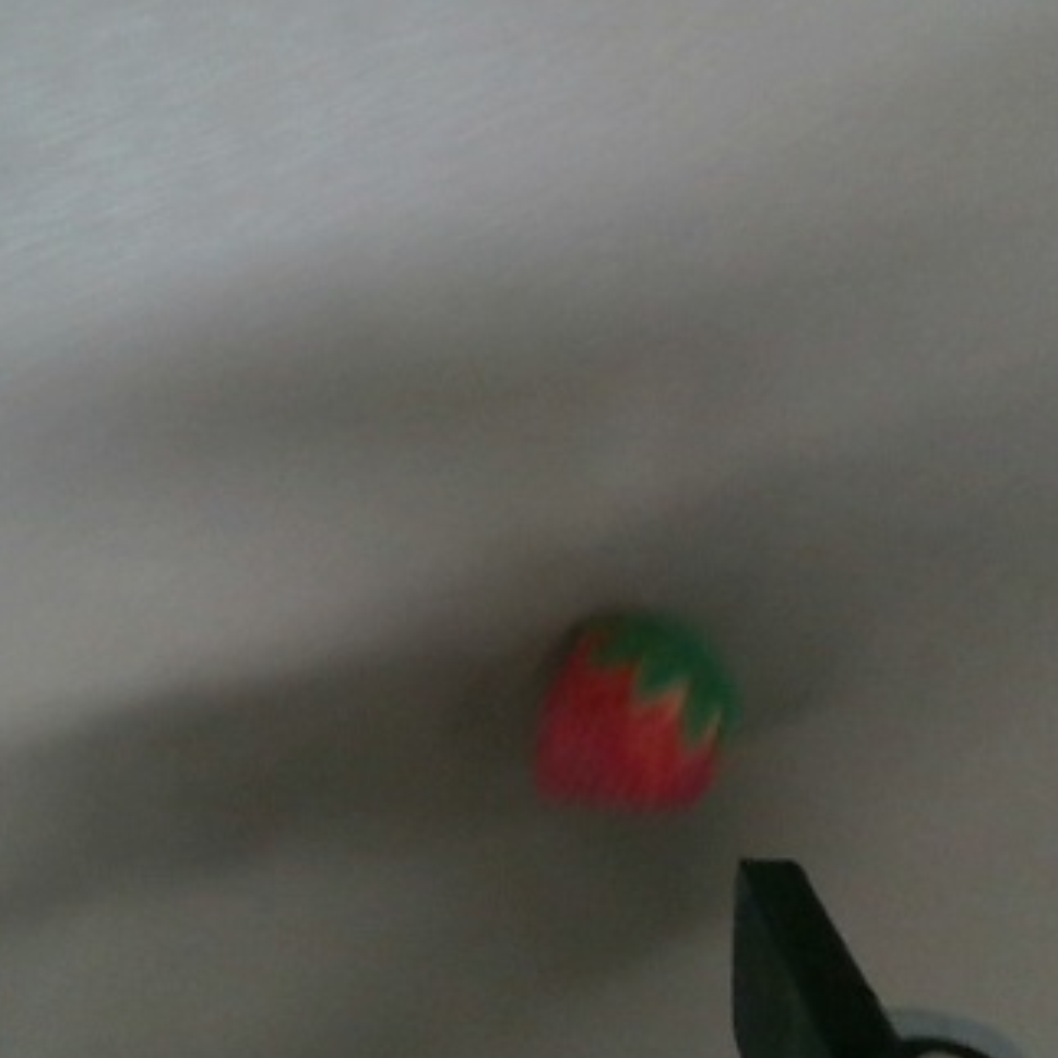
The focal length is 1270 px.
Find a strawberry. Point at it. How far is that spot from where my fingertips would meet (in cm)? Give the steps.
Where the fingertips would meet: pixel (362, 887), depth ≈ 16.4 cm
Strawberry: pixel (640, 712), depth ≈ 20.7 cm
Ahead = object depth − fingertip depth = 20.7 − 16.4 = 4.3 cm
Right of the fingertips ≈ 4.3 cm
Down from the fingertips ≈ -1.3 cm
Distance = √(ahead² + right² + down²) = √(4.3² + 4.3² + (-1.3)²) = 6.2 cm
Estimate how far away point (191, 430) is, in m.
0.213
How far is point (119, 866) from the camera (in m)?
0.221
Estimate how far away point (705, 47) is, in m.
0.213
